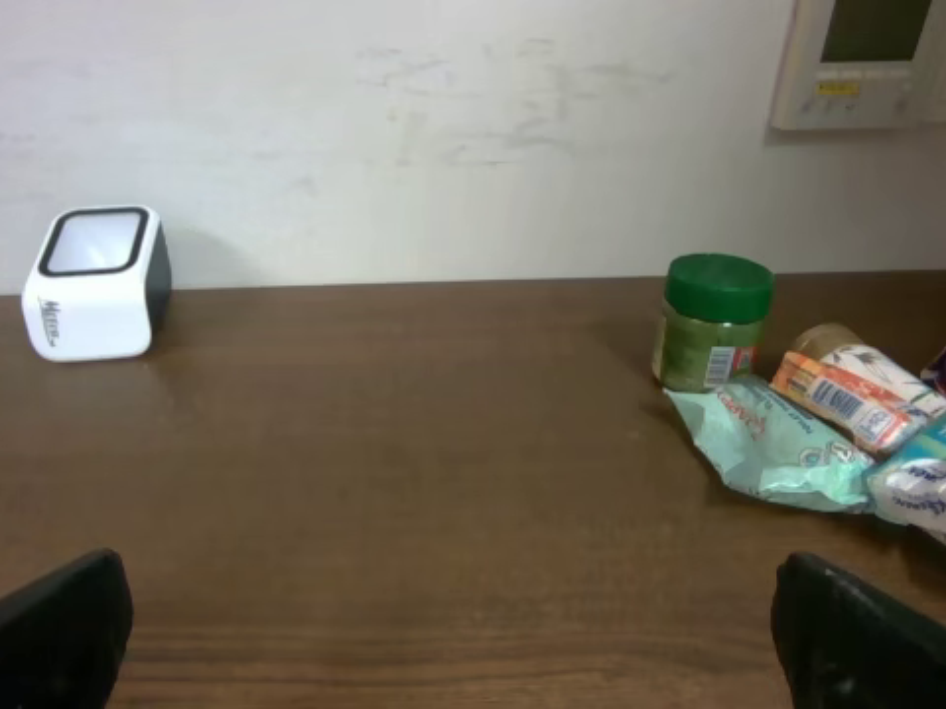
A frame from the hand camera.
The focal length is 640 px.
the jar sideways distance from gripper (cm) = 17 right
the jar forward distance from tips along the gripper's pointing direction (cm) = 31
